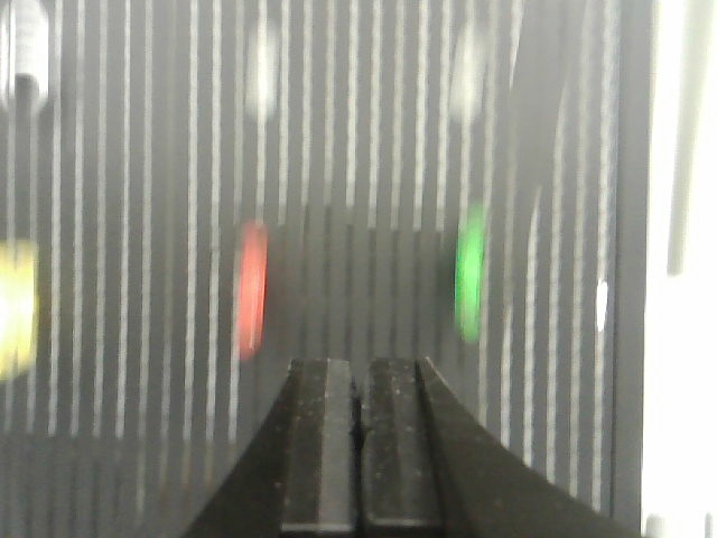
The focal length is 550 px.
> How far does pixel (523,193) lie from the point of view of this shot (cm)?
about 39.6 centimeters
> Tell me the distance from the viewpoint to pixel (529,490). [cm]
about 7.0 centimeters
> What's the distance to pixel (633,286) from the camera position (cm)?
about 38.4 centimeters
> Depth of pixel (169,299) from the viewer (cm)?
about 39.8 centimeters
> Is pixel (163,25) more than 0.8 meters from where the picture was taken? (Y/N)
N
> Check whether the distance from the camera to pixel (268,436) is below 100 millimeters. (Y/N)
Y
